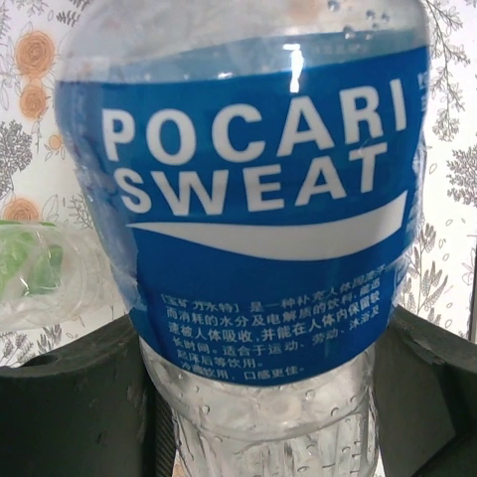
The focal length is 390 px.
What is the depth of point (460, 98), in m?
0.272
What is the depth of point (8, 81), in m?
0.345
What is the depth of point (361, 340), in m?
0.075
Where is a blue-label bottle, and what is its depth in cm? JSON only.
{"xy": [256, 199], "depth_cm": 5.4}
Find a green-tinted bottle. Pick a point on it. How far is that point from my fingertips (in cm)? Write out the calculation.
Where the fingertips would meet: at (275, 288), depth ≈ 14.9 cm
Green-tinted bottle: at (8, 268), depth ≈ 20.4 cm
Ahead = object depth - fingertip depth = 20.4 - 14.9 = 5.5 cm
Right of the fingertips ≈ -14.1 cm
Down from the fingertips ≈ -0.3 cm
Total distance = sqrt(ahead^2 + right^2 + down^2) = sqrt(5.5^2 + (-14.1)^2 + (-0.3)^2) = 15.1 cm
